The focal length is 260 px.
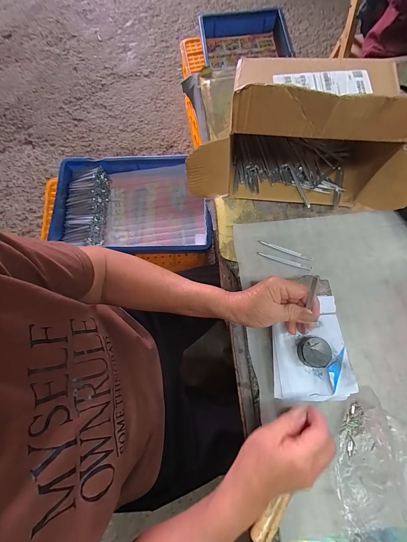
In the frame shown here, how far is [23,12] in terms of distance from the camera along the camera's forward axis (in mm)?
1204

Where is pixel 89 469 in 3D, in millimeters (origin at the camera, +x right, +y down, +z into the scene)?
(-106, 185, 245)

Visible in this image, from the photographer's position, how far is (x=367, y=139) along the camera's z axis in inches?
12.76

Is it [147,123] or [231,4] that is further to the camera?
[231,4]

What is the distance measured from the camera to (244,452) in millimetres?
276

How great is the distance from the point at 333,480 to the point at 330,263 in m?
0.305

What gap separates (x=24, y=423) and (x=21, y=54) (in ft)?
5.253

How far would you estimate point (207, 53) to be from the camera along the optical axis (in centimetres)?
89.8

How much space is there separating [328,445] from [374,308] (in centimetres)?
23.3

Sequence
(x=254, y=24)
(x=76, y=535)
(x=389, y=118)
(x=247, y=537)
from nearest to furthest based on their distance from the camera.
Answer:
(x=76, y=535), (x=389, y=118), (x=247, y=537), (x=254, y=24)

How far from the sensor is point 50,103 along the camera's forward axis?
1127 millimetres

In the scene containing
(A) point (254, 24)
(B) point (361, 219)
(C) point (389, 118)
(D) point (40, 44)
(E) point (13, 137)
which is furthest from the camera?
(D) point (40, 44)

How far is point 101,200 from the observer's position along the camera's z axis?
726mm

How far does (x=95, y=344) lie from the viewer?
291mm

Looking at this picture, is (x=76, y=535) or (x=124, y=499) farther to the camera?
(x=124, y=499)

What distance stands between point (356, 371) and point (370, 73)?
43.0cm

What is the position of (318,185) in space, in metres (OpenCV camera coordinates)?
(0.201, -0.151, 0.462)

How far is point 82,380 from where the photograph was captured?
0.875 feet

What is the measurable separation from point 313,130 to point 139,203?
21.33 inches

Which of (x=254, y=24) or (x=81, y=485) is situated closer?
(x=81, y=485)

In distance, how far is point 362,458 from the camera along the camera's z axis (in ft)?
1.163

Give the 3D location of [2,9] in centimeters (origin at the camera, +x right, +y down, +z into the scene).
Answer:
(-91.6, -119.3, 119.8)

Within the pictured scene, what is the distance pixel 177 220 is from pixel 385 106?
0.544 meters
